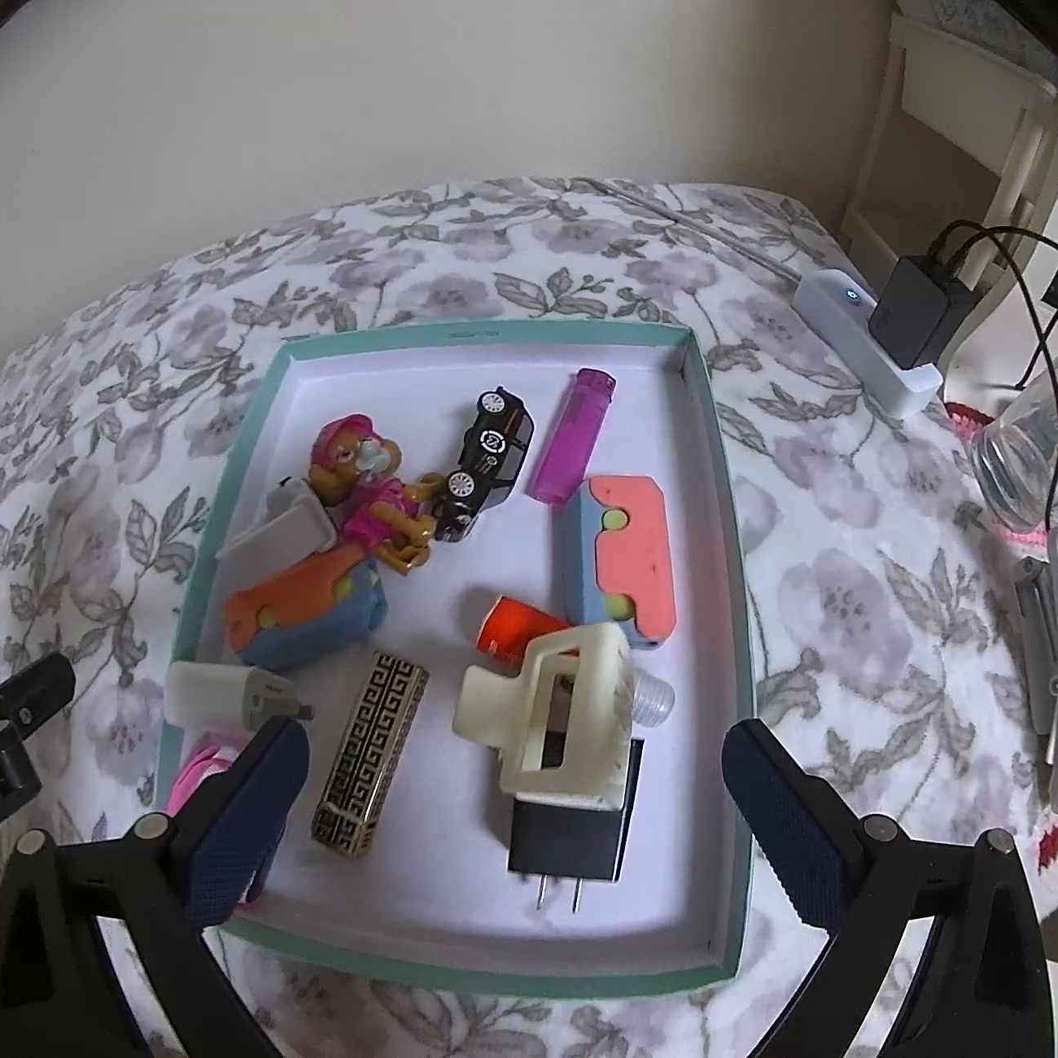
- the black toy car measured width: 1 in
